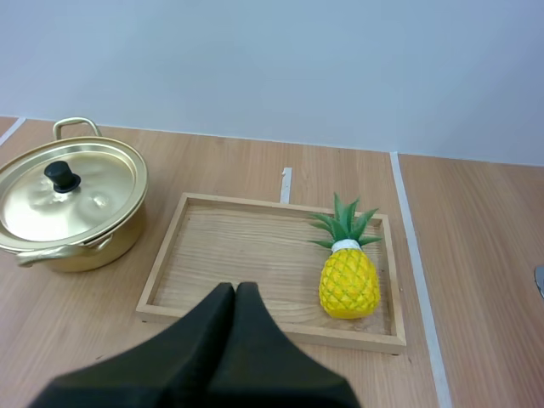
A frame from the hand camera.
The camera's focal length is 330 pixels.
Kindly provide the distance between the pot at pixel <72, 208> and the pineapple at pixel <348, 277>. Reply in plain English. Straight-line distance, the pot at pixel <72, 208> to the pineapple at pixel <348, 277>: 0.283 m.
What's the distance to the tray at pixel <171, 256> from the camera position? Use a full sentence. From the viewpoint of this photo, the tray at pixel <171, 256> is 0.377 m away.
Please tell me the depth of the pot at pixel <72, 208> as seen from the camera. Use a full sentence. Along the camera's viewing axis, the pot at pixel <72, 208> is 0.334 m out.
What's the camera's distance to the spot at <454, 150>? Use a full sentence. The depth of the spot at <454, 150> is 0.507 m.
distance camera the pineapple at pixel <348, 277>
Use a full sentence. By my estimate, the pineapple at pixel <348, 277> is 0.303 m from the camera.
